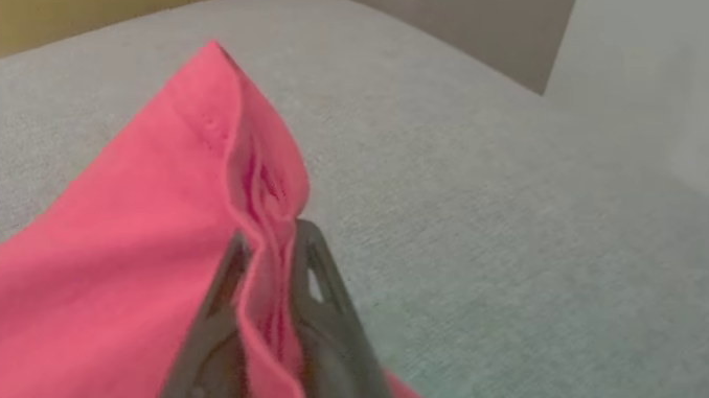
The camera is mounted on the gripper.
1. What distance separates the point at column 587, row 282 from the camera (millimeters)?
roughly 195 millimeters
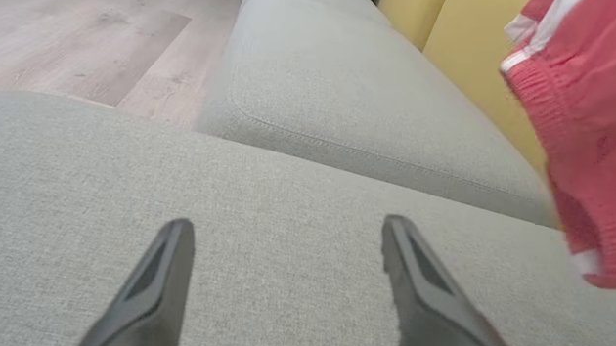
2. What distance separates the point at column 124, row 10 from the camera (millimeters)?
roughly 2084 millimeters
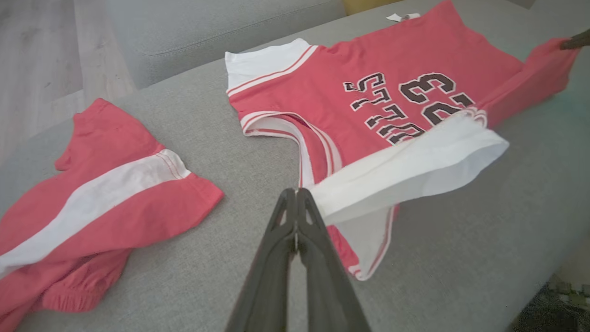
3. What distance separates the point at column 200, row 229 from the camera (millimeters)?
roughly 211 millimeters
